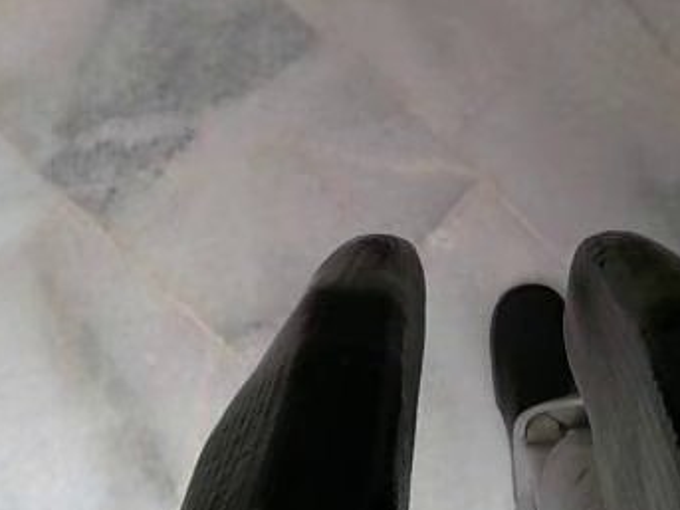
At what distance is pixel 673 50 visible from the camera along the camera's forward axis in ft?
2.027

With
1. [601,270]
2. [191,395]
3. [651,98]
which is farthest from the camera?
[191,395]

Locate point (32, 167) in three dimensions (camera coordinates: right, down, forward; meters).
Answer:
(-0.260, -0.075, 0.717)

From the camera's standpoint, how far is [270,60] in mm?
678

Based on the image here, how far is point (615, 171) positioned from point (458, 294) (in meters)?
0.162

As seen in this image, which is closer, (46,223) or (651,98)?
(651,98)

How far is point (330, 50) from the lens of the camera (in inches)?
26.31

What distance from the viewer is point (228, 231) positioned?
685 mm

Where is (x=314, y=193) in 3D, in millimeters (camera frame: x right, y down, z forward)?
(-20, -51, 671)

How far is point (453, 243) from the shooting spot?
651 mm

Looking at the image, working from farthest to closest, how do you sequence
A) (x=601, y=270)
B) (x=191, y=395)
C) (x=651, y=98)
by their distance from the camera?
(x=191, y=395) → (x=651, y=98) → (x=601, y=270)

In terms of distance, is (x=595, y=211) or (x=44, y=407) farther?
(x=44, y=407)

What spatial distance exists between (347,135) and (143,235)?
19.1 centimetres

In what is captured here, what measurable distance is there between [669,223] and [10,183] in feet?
1.817

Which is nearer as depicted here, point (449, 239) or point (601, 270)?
point (601, 270)

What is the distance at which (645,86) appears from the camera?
0.622 m

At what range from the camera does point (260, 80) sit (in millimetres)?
679

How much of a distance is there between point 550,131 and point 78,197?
1.314 feet

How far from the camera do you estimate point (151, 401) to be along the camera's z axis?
69.8 centimetres

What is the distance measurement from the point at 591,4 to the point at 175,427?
0.490 m

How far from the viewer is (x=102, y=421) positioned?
2.317 feet

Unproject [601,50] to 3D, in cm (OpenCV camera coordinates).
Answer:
(21.3, -16.6, 62.8)

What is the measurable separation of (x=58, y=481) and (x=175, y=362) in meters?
0.141
